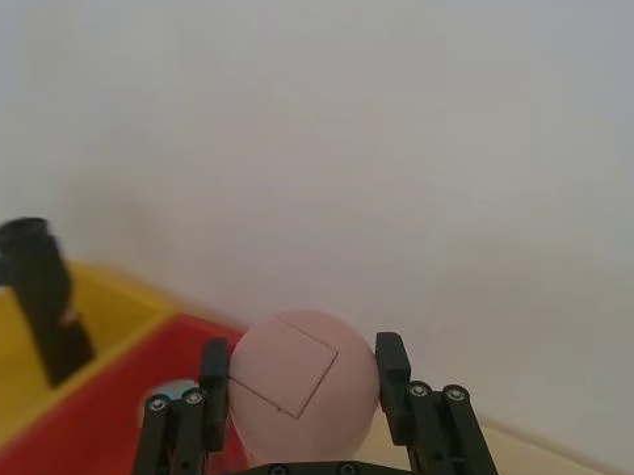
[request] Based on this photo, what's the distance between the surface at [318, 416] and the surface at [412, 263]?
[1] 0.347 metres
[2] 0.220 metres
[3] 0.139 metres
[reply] [2] 0.220 metres
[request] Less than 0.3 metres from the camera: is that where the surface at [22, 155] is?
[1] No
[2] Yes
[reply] [1] No
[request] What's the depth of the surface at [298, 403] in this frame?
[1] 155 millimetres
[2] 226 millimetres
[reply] [1] 155 millimetres
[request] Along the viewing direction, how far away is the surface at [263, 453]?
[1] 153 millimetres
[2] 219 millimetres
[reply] [1] 153 millimetres
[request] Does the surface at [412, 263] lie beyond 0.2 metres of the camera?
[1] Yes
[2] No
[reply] [1] Yes
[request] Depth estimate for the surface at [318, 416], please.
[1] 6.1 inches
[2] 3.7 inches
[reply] [1] 6.1 inches
